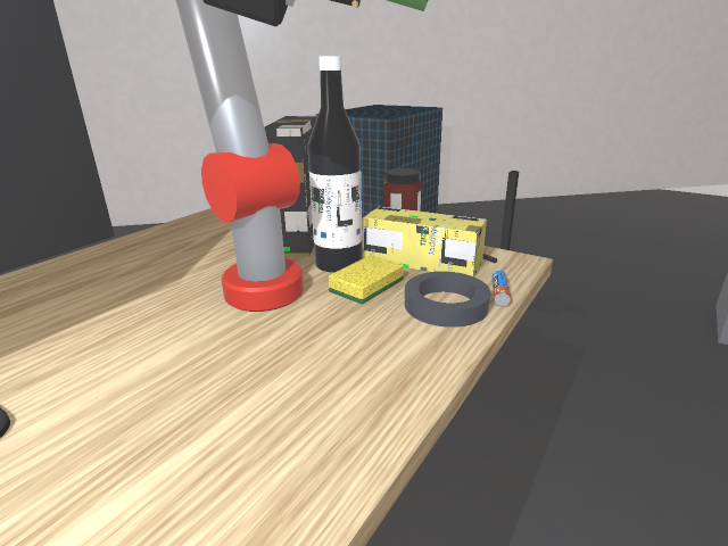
The vector from the sponge at pixel column 365, row 279 to the bottle at pixel column 334, row 176 has a length of 15.1 centimetres.
The vector from point column 383, row 222 to the box at pixel column 424, row 240 has a length of 6.9 centimetres.
The vector from point column 284, row 234 to point column 325, row 155 has a length of 17.3 centimetres.
The vector from point column 443, row 233 to point column 311, row 337 has a length of 25.5 centimetres.
The vector from point column 208, row 105 to point column 429, row 192 has a length of 244.6 centimetres.
When point column 311, row 337 and point column 383, row 222 are compared by distance to the camera, the closer is point column 311, row 337.
The depth of the sponge at pixel column 365, row 279 is 62.8 centimetres.
